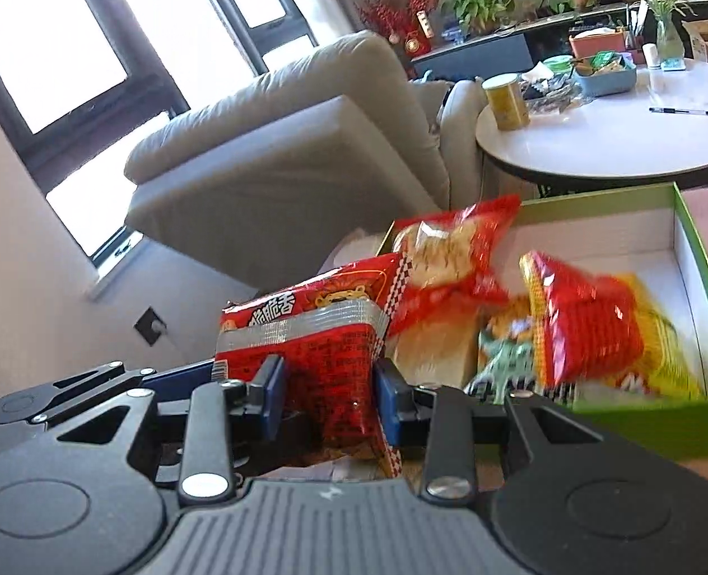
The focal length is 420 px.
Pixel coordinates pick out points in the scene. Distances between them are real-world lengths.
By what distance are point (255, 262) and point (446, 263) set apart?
2.102ft

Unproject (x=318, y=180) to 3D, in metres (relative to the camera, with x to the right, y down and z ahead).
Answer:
(-0.049, -0.153, 0.576)

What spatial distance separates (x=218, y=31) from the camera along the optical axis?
1.58m

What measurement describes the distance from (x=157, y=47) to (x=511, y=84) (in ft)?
4.31

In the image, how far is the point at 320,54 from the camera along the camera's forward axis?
0.56 meters

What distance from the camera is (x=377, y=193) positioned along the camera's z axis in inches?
23.61

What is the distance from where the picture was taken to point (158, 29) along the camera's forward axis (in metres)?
1.29

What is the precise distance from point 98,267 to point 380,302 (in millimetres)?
1146

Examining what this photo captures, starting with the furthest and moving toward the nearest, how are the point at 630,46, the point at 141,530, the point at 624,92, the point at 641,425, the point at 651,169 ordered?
1. the point at 630,46
2. the point at 624,92
3. the point at 651,169
4. the point at 641,425
5. the point at 141,530

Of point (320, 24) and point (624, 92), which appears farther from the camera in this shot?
point (320, 24)

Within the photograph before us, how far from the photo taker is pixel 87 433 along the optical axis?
2.75 inches

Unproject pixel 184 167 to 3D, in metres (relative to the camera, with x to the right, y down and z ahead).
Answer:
(-0.296, -0.208, 0.661)

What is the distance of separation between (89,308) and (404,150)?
34.57 inches

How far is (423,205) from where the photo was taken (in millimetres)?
693

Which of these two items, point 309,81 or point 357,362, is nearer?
point 357,362

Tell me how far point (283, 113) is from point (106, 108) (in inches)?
35.07

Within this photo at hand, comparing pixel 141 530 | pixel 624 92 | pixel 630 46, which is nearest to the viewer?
pixel 141 530

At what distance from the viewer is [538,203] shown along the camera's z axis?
1.077 ft

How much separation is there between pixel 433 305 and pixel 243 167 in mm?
391

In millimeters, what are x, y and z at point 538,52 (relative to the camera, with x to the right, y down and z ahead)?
(1040, -1274, 1864)

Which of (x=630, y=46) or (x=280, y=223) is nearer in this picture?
(x=280, y=223)

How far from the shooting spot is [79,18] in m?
0.96

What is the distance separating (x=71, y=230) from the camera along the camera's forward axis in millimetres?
988
